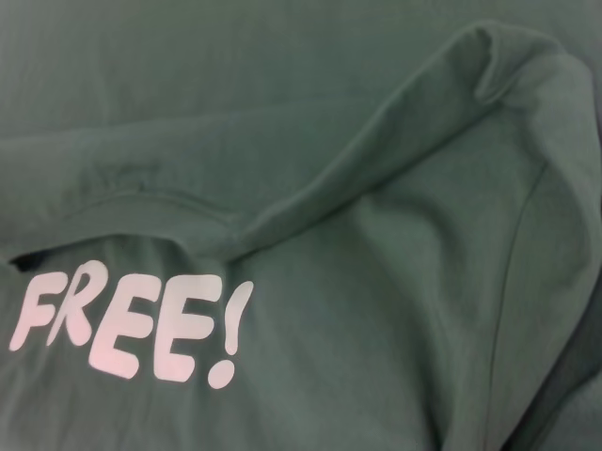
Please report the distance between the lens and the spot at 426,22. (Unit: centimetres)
26.9

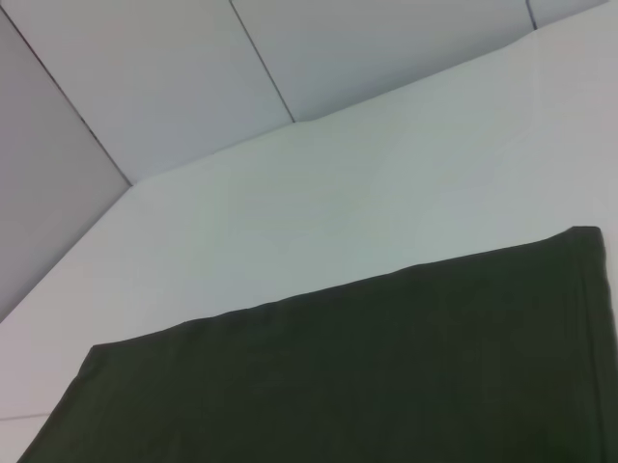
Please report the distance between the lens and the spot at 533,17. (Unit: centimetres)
78.4

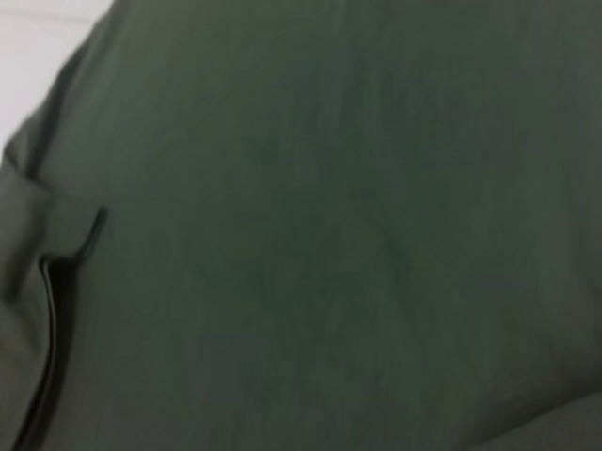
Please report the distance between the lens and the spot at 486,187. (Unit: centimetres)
31.1

